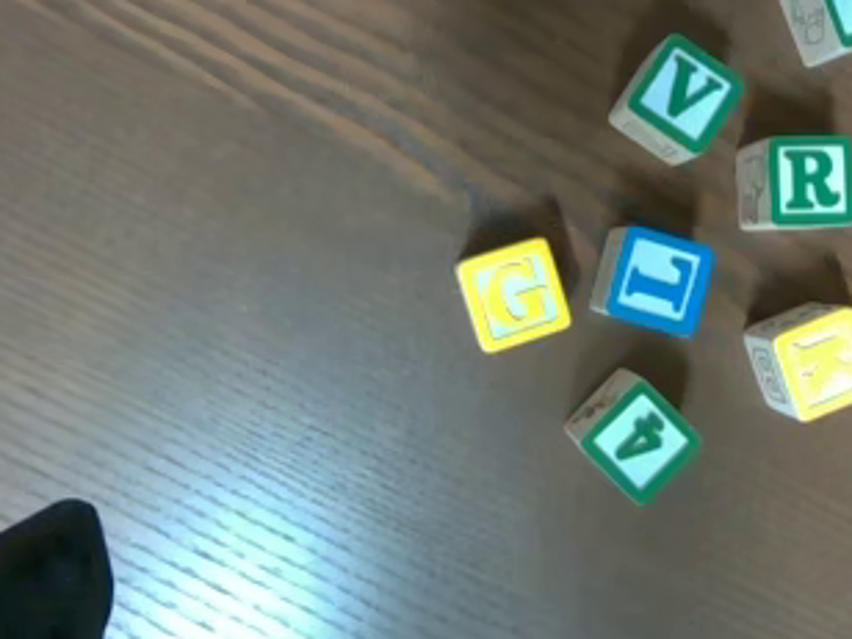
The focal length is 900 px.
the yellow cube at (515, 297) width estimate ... 0.031 m
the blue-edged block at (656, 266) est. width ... 0.035 m
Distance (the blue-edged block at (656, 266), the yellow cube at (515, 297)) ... 0.047 m
